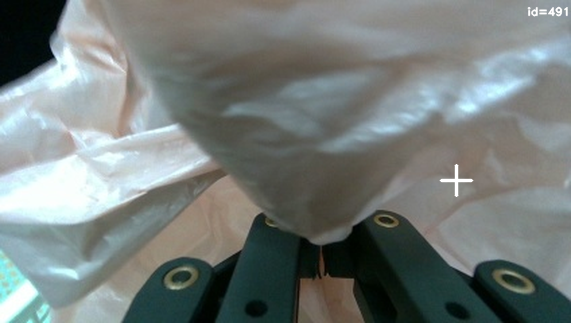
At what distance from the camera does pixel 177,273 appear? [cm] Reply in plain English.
Looks like 5.9 centimetres.
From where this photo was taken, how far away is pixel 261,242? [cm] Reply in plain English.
It's 6.7 centimetres away.
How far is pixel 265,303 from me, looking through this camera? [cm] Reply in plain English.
About 5.1 centimetres from the camera.
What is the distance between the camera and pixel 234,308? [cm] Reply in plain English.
5.0 centimetres, roughly.
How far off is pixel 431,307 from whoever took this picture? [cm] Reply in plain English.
About 4.9 centimetres from the camera.
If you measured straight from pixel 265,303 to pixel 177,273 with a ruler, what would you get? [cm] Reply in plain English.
~2.0 centimetres
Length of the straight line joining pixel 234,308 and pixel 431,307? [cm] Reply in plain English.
I get 3.3 centimetres.
